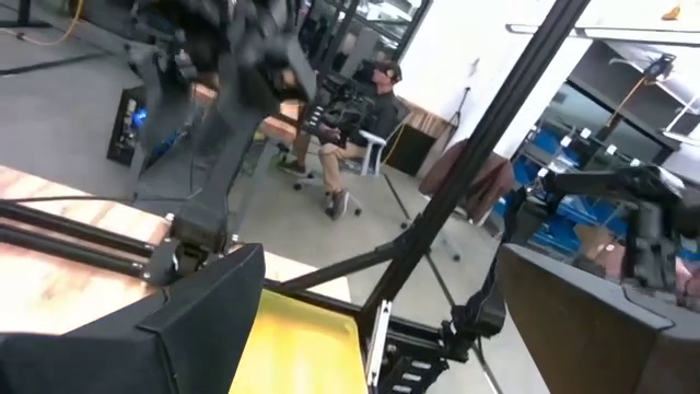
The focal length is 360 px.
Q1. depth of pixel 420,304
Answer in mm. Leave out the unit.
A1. 2565

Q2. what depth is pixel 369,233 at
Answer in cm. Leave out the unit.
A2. 322.6

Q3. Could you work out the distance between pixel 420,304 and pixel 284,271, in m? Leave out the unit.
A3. 1.968

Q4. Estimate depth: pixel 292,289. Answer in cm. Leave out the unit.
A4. 66.3

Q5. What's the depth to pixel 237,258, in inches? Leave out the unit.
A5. 3.6

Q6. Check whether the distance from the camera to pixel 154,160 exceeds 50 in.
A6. Yes

